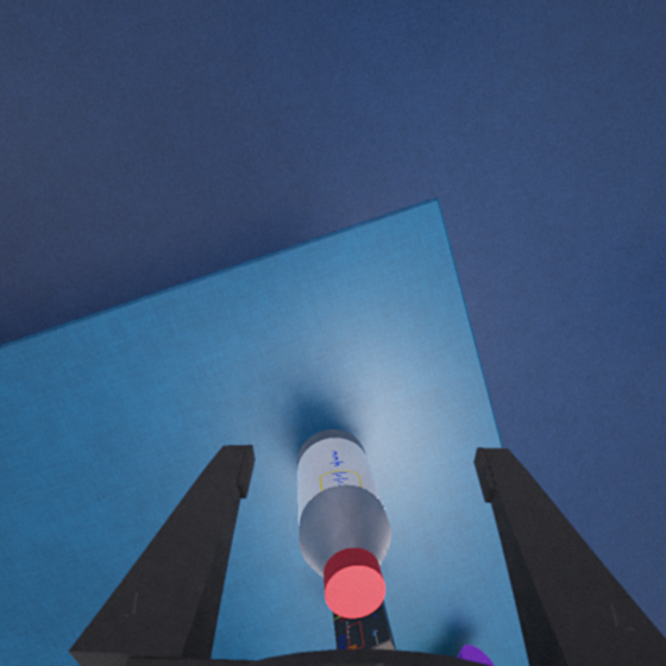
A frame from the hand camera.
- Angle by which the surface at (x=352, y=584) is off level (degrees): 0
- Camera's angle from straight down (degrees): 14
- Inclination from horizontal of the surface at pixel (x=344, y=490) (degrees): 90
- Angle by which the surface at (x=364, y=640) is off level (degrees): 90
